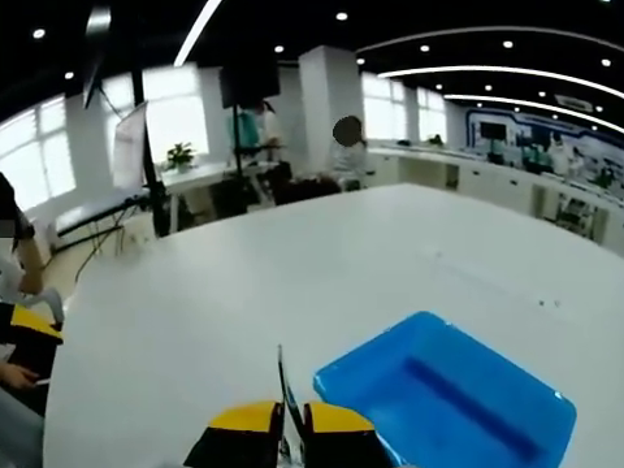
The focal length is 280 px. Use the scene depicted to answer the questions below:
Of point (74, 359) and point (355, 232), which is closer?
point (74, 359)

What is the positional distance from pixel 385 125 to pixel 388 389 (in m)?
5.955

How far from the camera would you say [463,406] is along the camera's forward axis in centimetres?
16.5

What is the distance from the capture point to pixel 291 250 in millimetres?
480

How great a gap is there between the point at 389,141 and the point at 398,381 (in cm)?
598.8

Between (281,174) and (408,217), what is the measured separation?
200.1cm

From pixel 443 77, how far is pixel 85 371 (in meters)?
6.903

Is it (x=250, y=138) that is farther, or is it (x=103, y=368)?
(x=250, y=138)

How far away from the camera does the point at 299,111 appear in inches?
178.52

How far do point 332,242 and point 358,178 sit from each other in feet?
6.166

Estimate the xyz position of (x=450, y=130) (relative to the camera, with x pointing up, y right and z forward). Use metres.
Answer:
(2.646, 3.436, 5.895)

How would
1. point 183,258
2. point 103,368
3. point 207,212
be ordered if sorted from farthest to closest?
point 207,212
point 183,258
point 103,368

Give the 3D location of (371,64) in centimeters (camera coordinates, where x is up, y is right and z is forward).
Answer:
(343.8, 123.5, 469.7)

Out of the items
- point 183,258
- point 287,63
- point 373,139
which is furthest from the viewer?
point 373,139

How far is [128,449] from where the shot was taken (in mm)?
128

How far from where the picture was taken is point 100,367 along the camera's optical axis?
0.685ft

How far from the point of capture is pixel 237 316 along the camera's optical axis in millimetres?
304

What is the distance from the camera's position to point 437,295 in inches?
12.81

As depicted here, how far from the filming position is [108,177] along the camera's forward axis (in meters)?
3.211

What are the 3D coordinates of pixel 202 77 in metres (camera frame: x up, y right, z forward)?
(2.594, -1.671, 3.670)

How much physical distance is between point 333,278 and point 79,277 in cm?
51.7

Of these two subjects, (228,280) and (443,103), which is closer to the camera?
(228,280)

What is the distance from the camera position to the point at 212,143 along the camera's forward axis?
4053 mm
